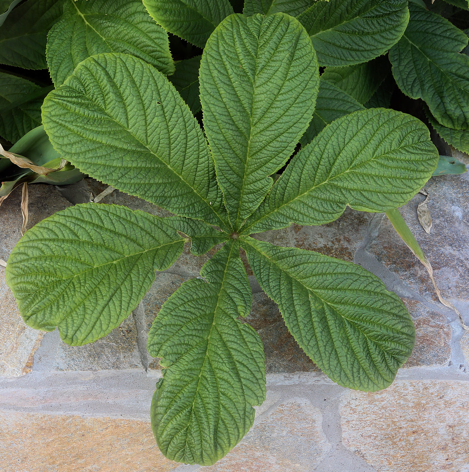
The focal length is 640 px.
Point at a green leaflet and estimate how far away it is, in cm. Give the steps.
Pixel: (206, 364)
Edge pixels: (193, 463), (228, 242)
Apparent size = sqrt((228 - 193)^2 + (463 - 242)^2) = 224 px
Physical size ≈ 22.0 cm
Depth = focal length * physical size / apparent size = 640 * 22.0 / 224 = 62.9 cm
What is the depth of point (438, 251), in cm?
81.0
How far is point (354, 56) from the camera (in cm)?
73.3
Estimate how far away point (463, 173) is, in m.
0.84
